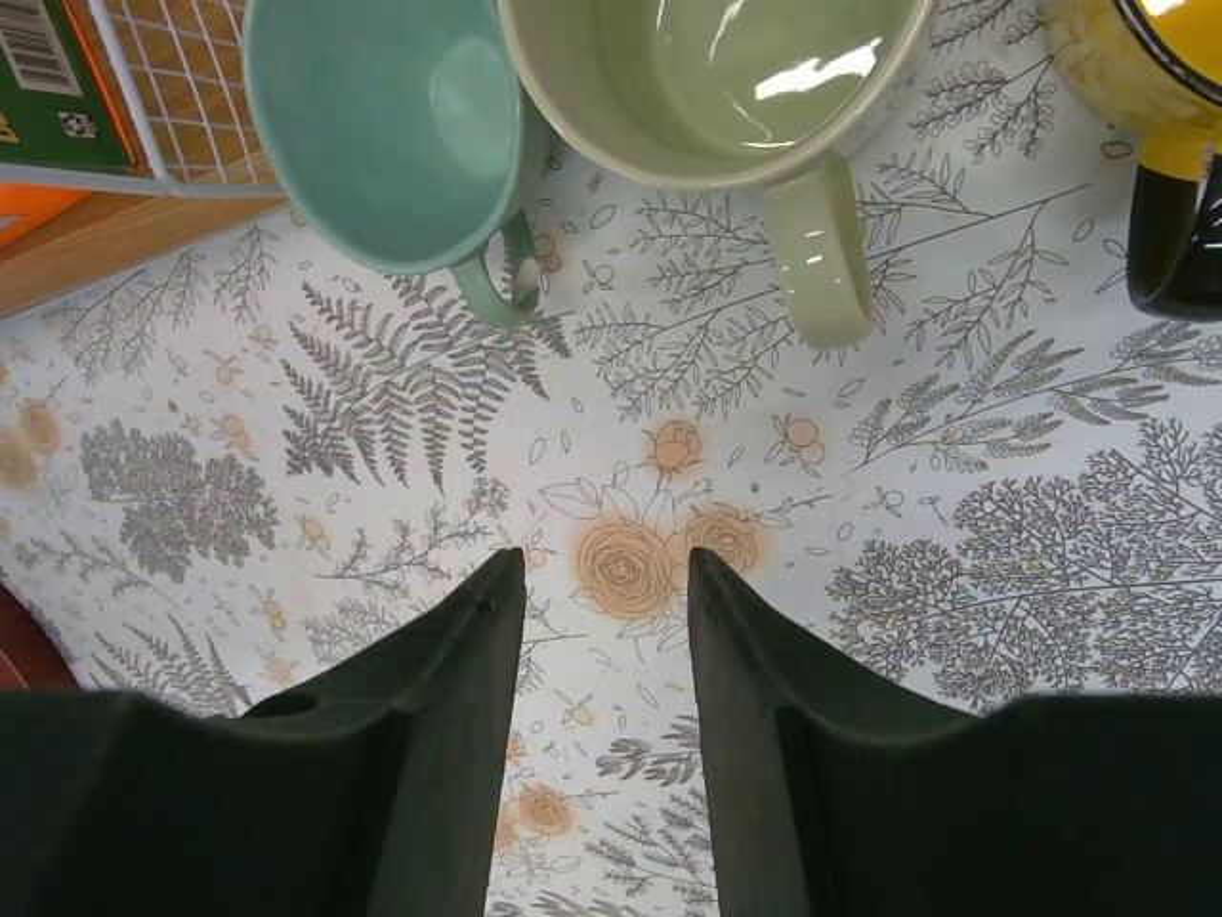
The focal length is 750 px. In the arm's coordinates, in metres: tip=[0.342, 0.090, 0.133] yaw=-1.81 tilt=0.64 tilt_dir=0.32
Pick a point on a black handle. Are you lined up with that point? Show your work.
Black handle: pixel (1173, 230)
Spot straight below the gripper: (740, 414)
Gap right in the picture ≈ 0.097 m
Gap up in the picture ≈ 0.064 m
Picture right, in the arm's axes = (cos(yaw), sin(yaw)) = (cos(-1.81), sin(-1.81)) = (-0.237, -0.972)
Picture up, in the arm's axes = (-sin(yaw), cos(yaw)) = (0.972, -0.237)
Move = gap right * picture right + gap up * picture up = 0.097 * (-0.237, -0.972) + 0.064 * (0.972, -0.237) = (0.039, -0.109) m
Target = tip + move = (0.342, 0.090) + (0.039, -0.109) = (0.381, -0.019) m
Distance to move = sqrt(0.039^2 + (-0.109)^2) = 0.116 m
Lined up (within 0.02 m)? 0.116 >= 0.02, so no
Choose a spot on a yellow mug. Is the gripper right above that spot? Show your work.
Yellow mug: pixel (1114, 71)
Spot straight below the gripper: (740, 414)
Gap right in the picture ≈ 0.084 m
Gap up in the picture ≈ 0.095 m
Picture right, in the arm's axes = (cos(yaw), sin(yaw)) = (cos(-1.81), sin(-1.81)) = (-0.237, -0.972)
Picture up, in the arm's axes = (-sin(yaw), cos(yaw)) = (0.972, -0.237)
Move = gap right * picture right + gap up * picture up = 0.084 * (-0.237, -0.972) + 0.095 * (0.972, -0.237) = (0.072, -0.104) m
Target = tip + move = (0.342, 0.090) + (0.072, -0.104) = (0.414, -0.014) m
Distance to move = sqrt(0.072^2 + (-0.104)^2) = 0.126 m
Lined up (within 0.02 m)? 0.126 >= 0.02, so no
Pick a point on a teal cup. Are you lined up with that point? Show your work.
Teal cup: pixel (401, 128)
Spot straight below the gripper: (740, 414)
Gap right in the picture ≈ -0.114 m
Gap up in the picture ≈ 0.092 m
Picture right, in the arm's axes = (cos(yaw), sin(yaw)) = (cos(-1.81), sin(-1.81)) = (-0.237, -0.972)
Picture up, in the arm's axes = (-sin(yaw), cos(yaw)) = (0.972, -0.237)
Move = gap right * picture right + gap up * picture up = -0.114 * (-0.237, -0.972) + 0.092 * (0.972, -0.237) = (0.116, 0.089) m
Target = tip + move = (0.342, 0.090) + (0.116, 0.089) = (0.458, 0.179) m
Distance to move = sqrt(0.116^2 + 0.089^2) = 0.146 m
Lined up (within 0.02 m)? 0.146 >= 0.02, so no
